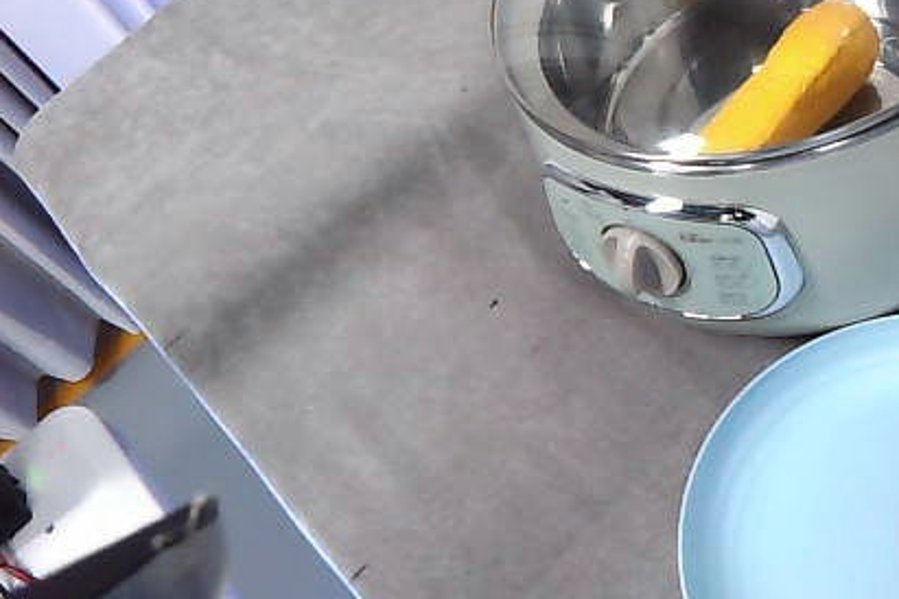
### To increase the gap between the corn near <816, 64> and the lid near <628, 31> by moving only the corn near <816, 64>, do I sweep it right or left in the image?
right

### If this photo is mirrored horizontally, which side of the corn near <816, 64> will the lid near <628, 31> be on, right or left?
right

